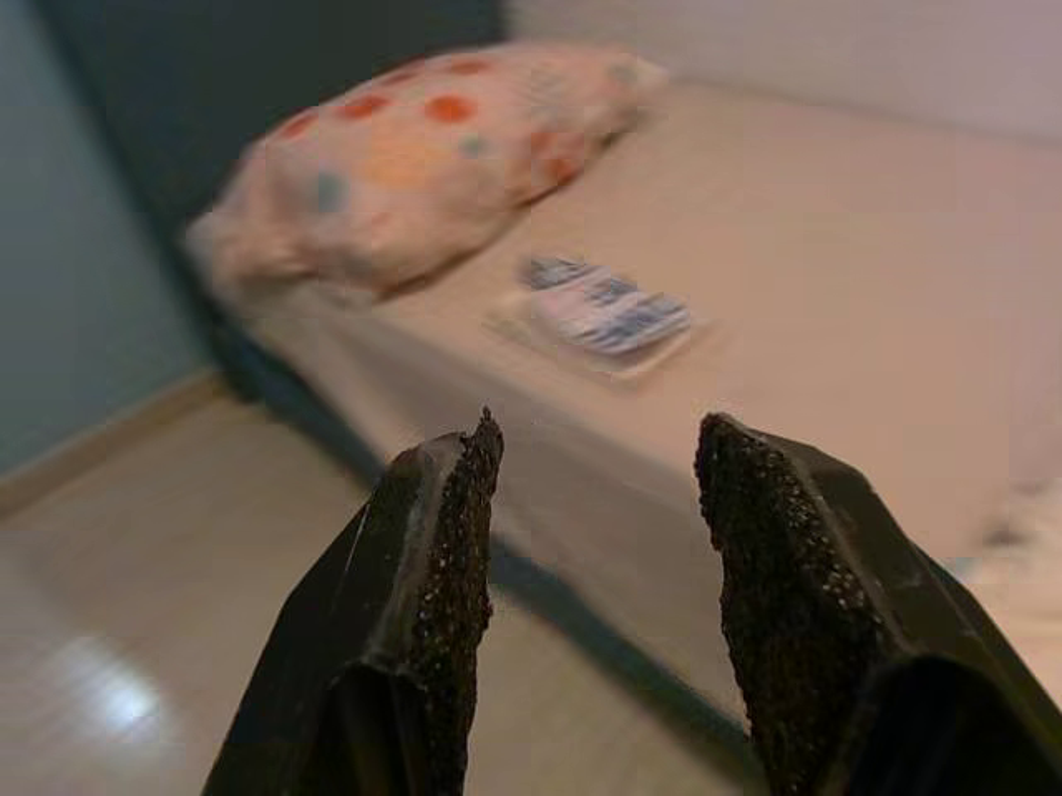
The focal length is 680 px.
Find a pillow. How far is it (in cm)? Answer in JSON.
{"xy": [389, 181], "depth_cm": 77.6}
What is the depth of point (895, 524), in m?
0.070
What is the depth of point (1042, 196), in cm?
86.4
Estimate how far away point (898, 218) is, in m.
0.849
